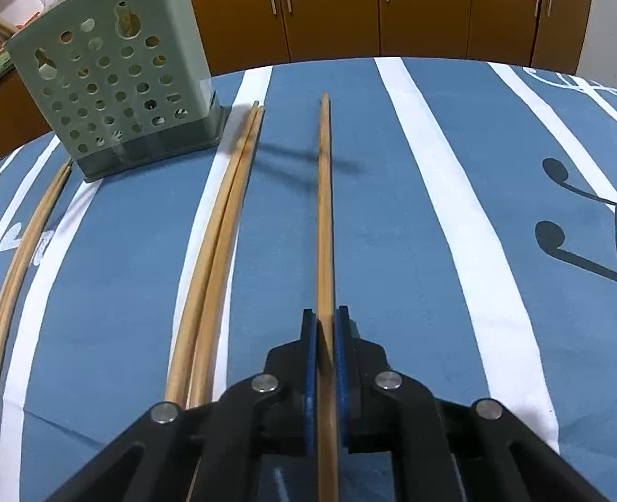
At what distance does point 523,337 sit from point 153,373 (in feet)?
0.538

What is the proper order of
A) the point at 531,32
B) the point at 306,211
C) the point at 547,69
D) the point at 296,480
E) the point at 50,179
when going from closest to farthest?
the point at 296,480, the point at 306,211, the point at 50,179, the point at 531,32, the point at 547,69

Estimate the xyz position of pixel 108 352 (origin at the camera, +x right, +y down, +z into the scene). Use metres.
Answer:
(-0.101, 0.052, 0.135)

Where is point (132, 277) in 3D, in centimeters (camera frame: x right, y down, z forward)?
(-9.8, 1.5, 16.1)

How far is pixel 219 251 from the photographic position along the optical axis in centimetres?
16.0

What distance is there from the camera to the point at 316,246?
159mm

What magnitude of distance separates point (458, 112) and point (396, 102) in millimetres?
50

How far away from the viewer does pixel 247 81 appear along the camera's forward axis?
283mm

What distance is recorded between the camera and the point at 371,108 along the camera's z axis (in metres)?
0.230

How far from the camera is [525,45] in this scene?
1.069 m

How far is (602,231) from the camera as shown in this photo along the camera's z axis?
137mm

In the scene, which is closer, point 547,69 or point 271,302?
point 271,302

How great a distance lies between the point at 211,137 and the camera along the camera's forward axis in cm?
22.0

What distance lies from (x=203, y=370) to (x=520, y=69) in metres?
0.413

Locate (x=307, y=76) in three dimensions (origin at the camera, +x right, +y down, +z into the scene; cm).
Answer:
(-0.2, -16.3, 27.5)

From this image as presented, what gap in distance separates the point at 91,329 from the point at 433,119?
0.263 m

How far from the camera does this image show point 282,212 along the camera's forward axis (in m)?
0.175

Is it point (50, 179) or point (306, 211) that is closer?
point (306, 211)

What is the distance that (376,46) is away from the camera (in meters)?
1.150

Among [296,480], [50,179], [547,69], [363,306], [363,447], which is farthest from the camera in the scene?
[547,69]

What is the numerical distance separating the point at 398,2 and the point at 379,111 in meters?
1.199

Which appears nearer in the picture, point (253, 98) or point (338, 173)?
point (338, 173)

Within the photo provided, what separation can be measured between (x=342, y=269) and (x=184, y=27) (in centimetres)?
17.4
